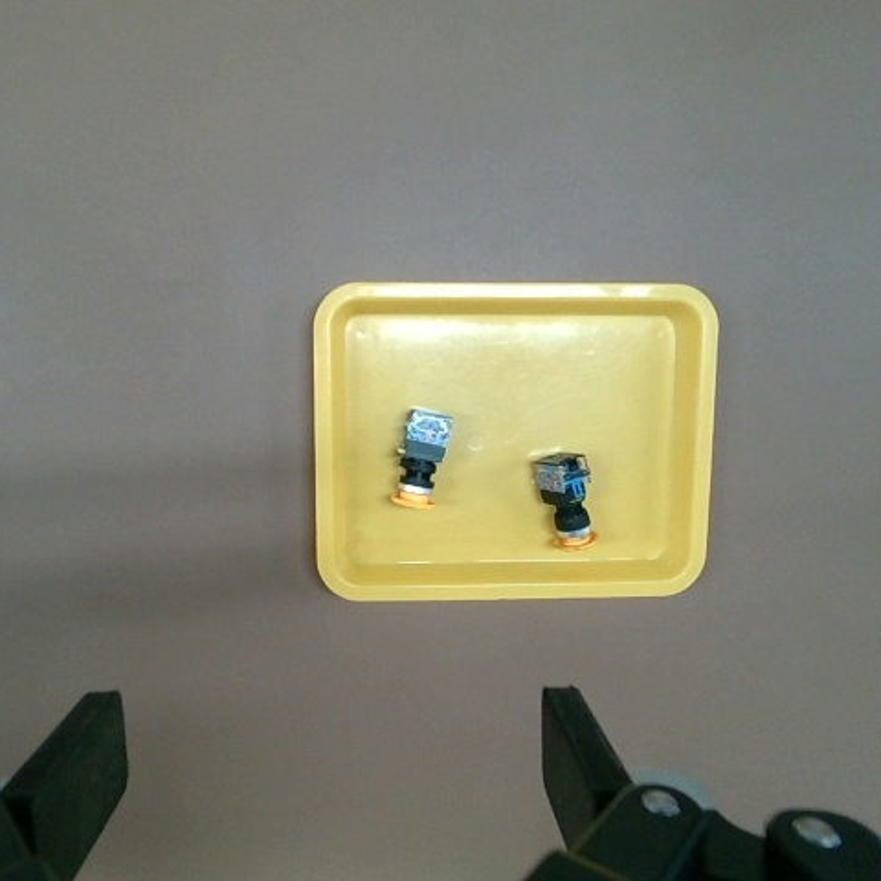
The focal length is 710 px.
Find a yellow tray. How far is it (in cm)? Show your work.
Location: (599, 371)
Edge pixels: (316, 441), (711, 441)
Size in the image = 711 − 316 = 395 px
Real size ≈ 32.8 cm
Depth = focal length × real size ÷ size in the image = 710 × 32.8 ÷ 395 = 59.0 cm
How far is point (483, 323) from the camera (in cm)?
60.1
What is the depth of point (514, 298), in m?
0.577
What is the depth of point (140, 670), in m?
0.624
